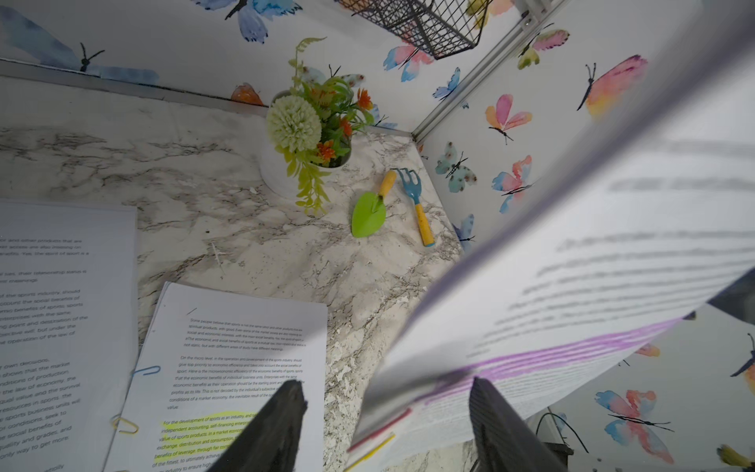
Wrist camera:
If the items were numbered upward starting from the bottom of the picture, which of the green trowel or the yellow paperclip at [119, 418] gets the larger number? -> the green trowel
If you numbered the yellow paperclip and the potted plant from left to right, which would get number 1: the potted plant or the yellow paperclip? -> the yellow paperclip
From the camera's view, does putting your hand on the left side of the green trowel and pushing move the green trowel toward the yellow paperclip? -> no
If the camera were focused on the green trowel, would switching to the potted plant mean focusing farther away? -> no
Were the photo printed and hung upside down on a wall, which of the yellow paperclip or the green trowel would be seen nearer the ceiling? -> the yellow paperclip
